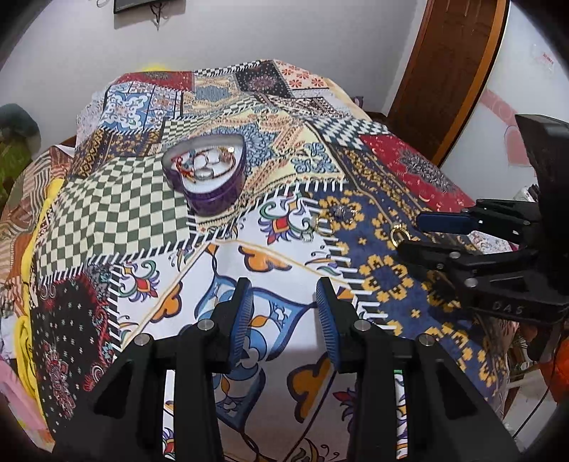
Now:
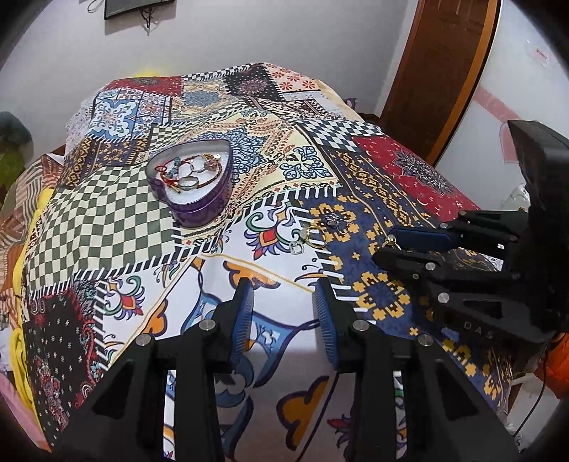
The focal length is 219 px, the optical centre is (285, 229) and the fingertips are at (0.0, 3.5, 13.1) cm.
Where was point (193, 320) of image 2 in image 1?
[206, 301]
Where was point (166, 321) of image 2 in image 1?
[181, 302]
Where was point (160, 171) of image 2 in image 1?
[176, 162]
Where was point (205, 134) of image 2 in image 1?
[218, 128]
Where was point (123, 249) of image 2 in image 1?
[138, 235]
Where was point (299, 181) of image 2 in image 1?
[309, 175]
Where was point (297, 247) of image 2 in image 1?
[307, 235]
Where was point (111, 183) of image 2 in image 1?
[125, 173]
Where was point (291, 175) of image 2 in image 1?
[301, 169]
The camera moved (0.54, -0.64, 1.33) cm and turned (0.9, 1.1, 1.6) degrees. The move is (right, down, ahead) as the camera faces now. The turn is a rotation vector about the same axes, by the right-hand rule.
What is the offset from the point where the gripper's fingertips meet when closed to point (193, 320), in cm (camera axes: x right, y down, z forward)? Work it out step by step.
In image 1: (206, 301)
Lens distortion: too large to triangulate
Depth ≈ 13.8 cm
Right of the camera ≈ -6.6 cm
Down from the camera ≈ 6.6 cm
Offset = (right, down, depth) - fingertips = (-6.6, 6.6, 13.8) - (0.0, 3.5, 13.1) = (-6.6, 3.1, 0.7) cm
Is that point where the fingertips would close? no
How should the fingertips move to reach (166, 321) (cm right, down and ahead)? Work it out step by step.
In image 1: (181, 302)
Lens distortion: too large to triangulate
Depth ≈ 13.5 cm
Right of the camera ≈ -8.8 cm
Down from the camera ≈ 6.9 cm
Offset = (right, down, depth) - fingertips = (-8.8, 6.9, 13.5) - (0.0, 3.5, 13.1) = (-8.8, 3.4, 0.4) cm
Is that point where the fingertips would close? no
